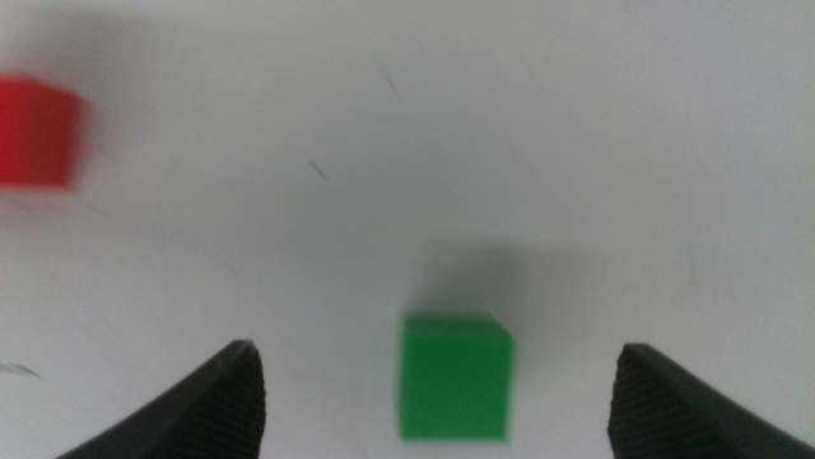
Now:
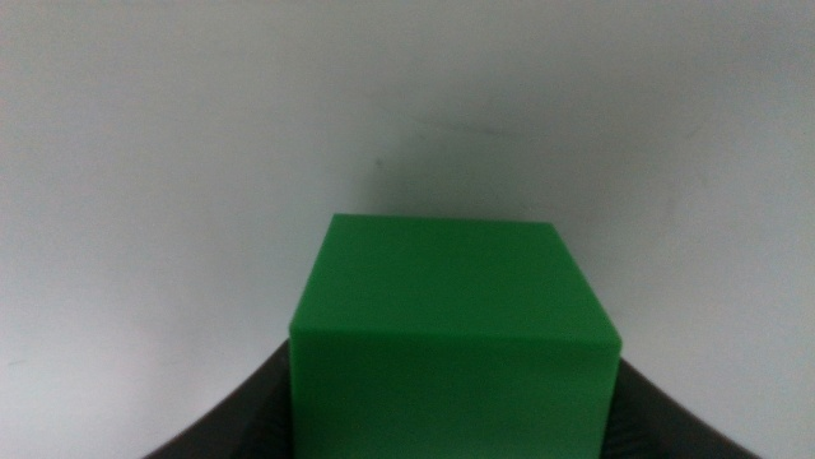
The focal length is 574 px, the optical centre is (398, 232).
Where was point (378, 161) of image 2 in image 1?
[419, 297]
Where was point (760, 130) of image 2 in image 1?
[578, 282]
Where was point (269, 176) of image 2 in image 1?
[371, 305]
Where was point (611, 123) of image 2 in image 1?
[517, 279]
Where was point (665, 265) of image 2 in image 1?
[549, 344]
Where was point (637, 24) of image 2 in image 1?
[522, 241]
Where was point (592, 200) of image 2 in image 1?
[513, 313]
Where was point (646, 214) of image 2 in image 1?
[537, 320]
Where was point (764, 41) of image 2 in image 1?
[573, 246]
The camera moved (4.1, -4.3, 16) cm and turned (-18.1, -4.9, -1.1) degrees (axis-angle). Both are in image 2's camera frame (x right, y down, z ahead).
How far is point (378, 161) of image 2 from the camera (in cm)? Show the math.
In image 1: (419, 297)
Lens distortion: small
Without the rotation = (419, 297) rotated by (18.1, 4.9, 1.1) degrees = (470, 114)
Parallax in x = 470 - 378 = 92 px
Pixels from centre = 470 - 398 = 72 px
Depth = (focal length * move right - pixels from centre * move ahead) / parallax = (574 * 4.1 - 72 * 16) / 92 = (2353.4 - 1152) / 92 = 1201.4 / 92 = 13.1 cm
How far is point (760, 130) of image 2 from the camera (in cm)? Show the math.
In image 1: (578, 282)
Lens distortion: small
Without the rotation = (578, 282) rotated by (18.1, 4.9, 1.1) degrees = (639, 101)
Parallax in x = 639 - 760 = -121 px
Pixels from centre = 639 - 398 = 241 px
Depth = (focal length * move right - pixels from centre * move ahead) / parallax = (574 * 4.1 - 241 * 16) / (-121) = (2353.4 - 3856) / (-121) = -1502.6 / (-121) = 12.4 cm
